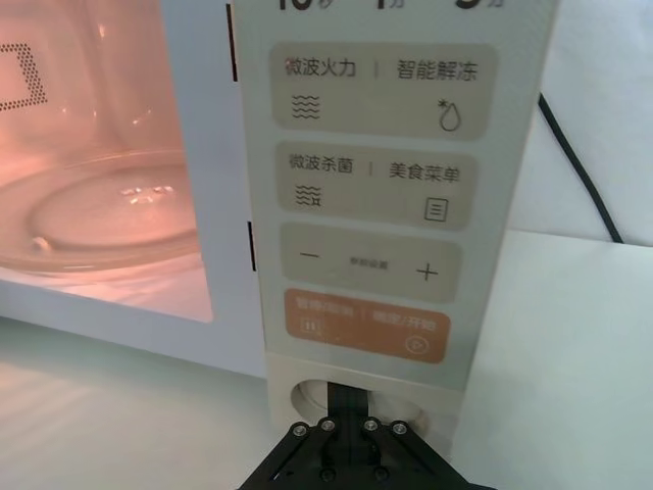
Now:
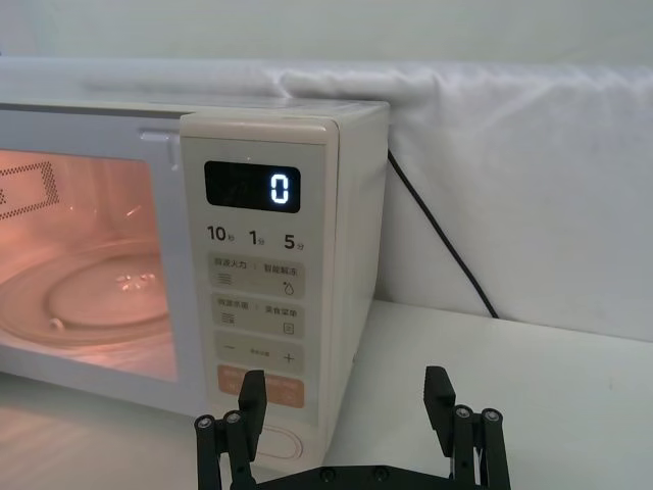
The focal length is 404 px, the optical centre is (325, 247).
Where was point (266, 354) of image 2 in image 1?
[382, 266]
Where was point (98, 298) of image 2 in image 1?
[98, 214]
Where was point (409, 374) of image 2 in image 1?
[526, 311]
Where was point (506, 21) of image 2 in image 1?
out of view
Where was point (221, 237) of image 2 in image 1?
[303, 1]
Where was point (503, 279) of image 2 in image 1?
[639, 187]
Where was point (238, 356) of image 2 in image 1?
[325, 272]
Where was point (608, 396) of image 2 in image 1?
out of view
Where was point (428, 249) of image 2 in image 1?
[533, 150]
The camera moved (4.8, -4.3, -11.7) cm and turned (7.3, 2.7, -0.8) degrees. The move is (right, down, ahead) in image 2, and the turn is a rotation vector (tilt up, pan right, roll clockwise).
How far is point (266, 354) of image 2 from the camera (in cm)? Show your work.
Match in image 1: (382, 266)
Lens distortion: small
With the camera's turn undone = (382, 266) rotated by (-7.3, -2.7, 0.8) degrees = (363, 319)
Shift in x = 363 − 266 = 97 px
Pixels from centre = 363 − 325 = 38 px
Depth = (focal length × move right − pixels from centre × move ahead) / shift = (404 × 4.8 − 38 × (-11.7)) / 97 = (1939.2 − (-444.6)) / 97 = 2383.8 / 97 = 24.6 cm
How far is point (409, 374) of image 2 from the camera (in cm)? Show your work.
Match in image 1: (526, 311)
Lens distortion: small
With the camera's turn undone = (526, 311) rotated by (-7.3, -2.7, 0.8) degrees = (507, 366)
Shift in x = 507 − 409 = 98 px
Pixels from centre = 507 − 325 = 182 px
Depth = (focal length × move right − pixels from centre × move ahead) / shift = (404 × 4.8 − 182 × (-11.7)) / 98 = (1939.2 − (-2129.4)) / 98 = 4068.6 / 98 = 41.5 cm
